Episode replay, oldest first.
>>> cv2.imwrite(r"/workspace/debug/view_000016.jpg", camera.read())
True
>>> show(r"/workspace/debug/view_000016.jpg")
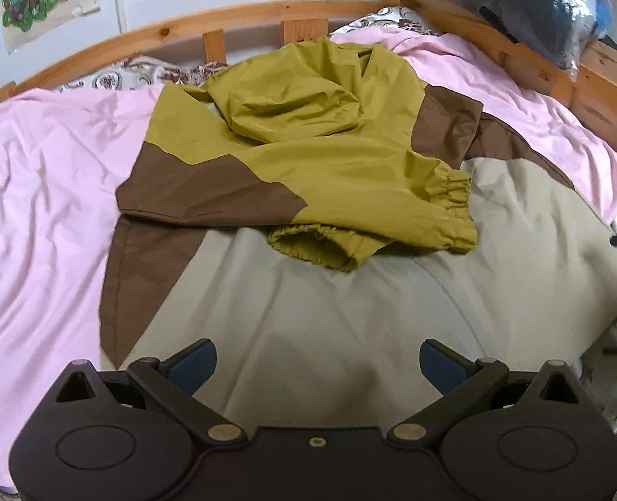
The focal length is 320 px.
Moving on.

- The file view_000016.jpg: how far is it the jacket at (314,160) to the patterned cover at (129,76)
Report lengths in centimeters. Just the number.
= 48.5
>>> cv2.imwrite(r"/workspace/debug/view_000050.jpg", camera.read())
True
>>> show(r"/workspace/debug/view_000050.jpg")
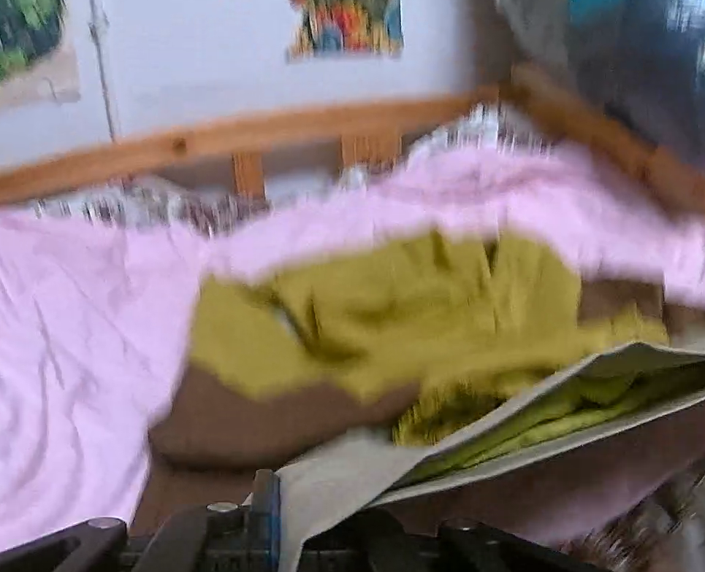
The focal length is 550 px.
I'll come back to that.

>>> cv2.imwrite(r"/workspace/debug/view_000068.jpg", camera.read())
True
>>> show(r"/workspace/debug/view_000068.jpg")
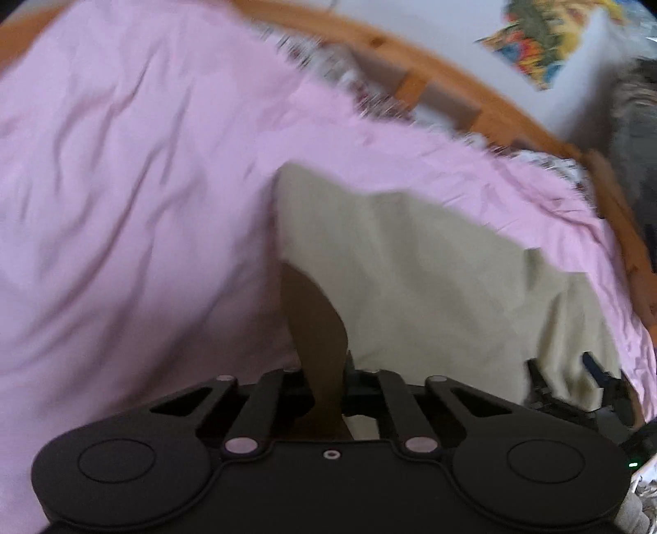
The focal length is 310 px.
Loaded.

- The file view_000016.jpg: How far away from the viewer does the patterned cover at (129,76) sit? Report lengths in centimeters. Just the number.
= 50.1
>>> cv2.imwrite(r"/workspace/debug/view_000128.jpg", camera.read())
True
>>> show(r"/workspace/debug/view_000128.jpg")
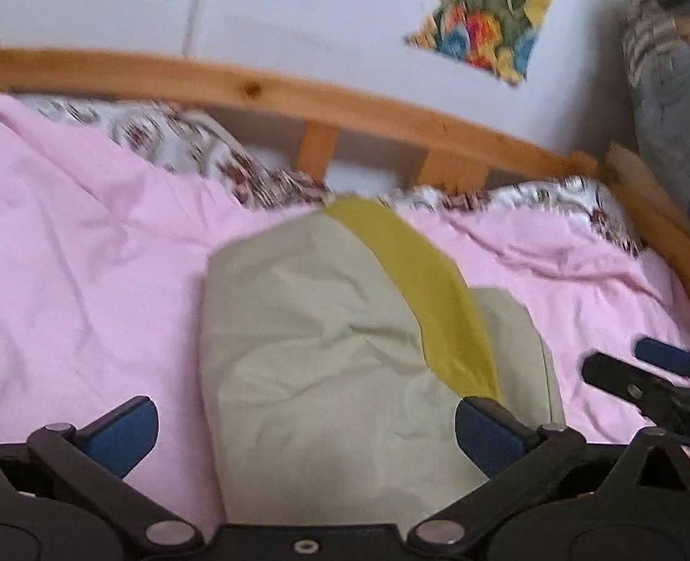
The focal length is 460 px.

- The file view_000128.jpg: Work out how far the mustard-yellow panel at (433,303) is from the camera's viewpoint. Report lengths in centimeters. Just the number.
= 34.8
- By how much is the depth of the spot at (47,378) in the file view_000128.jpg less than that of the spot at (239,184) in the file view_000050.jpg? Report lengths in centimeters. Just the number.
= 62.3
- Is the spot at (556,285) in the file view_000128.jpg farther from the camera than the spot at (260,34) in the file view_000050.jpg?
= no
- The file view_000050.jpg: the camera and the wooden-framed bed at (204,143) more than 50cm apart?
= yes
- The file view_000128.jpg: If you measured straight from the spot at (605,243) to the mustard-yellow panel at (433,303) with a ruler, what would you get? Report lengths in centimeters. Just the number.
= 34.5
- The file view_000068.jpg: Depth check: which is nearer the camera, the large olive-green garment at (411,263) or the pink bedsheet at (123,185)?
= pink bedsheet
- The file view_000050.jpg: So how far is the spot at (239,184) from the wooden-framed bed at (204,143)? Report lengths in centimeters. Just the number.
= 9.5
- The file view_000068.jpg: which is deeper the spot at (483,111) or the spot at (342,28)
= spot at (483,111)
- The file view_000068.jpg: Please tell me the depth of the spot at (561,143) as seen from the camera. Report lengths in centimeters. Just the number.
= 57.1
